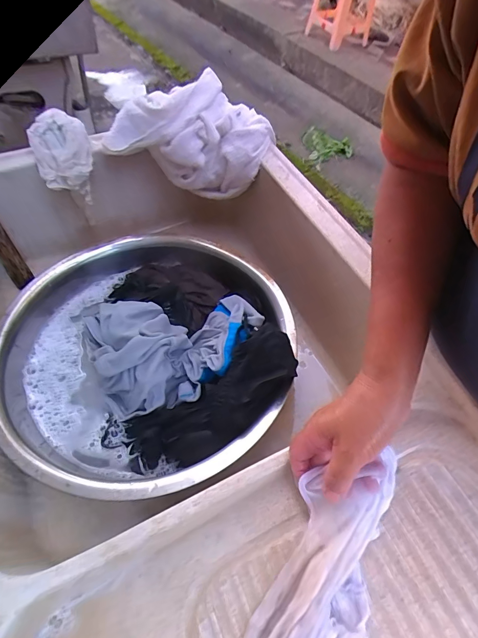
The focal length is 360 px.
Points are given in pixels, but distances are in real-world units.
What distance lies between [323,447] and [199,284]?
1.152 feet

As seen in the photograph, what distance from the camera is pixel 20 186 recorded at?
561 mm

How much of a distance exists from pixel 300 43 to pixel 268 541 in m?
2.686

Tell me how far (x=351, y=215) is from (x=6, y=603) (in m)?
1.676

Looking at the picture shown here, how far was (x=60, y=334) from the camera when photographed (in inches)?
21.54

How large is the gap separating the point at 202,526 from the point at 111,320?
29.1cm

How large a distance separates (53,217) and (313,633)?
66.6 cm

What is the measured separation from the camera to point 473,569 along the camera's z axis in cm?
31.7

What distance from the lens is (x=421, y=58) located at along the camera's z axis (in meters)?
0.245

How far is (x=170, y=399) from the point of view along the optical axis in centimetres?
51.0

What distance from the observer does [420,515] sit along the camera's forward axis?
344 mm

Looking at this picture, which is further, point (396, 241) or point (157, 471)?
point (157, 471)

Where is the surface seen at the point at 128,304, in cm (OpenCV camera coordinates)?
(-16.1, -2.1, 52.2)

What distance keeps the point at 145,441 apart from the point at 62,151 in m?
0.431

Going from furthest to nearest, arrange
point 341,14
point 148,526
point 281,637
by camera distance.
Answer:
point 341,14 > point 148,526 > point 281,637

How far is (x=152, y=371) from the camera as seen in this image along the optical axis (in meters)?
0.465

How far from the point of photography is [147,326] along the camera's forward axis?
18.98 inches

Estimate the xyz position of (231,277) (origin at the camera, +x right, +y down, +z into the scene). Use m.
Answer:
(-0.012, -0.069, 0.599)

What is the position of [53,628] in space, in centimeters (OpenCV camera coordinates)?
(-17.4, 29.1, 33.8)

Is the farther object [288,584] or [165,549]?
[165,549]

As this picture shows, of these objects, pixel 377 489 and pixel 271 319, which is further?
pixel 271 319

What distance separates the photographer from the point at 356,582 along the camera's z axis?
328 mm

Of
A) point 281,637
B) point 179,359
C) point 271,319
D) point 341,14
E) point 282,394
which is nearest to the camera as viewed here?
point 281,637
